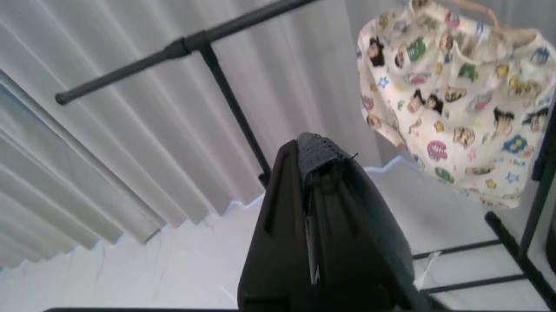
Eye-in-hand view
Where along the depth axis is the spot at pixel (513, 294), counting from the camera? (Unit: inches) 37.6
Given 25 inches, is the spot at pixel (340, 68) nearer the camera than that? No
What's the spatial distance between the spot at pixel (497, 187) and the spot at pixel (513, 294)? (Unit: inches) 25.5
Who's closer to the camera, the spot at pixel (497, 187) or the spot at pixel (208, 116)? spot at pixel (497, 187)
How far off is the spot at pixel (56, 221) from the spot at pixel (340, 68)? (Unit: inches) 73.4
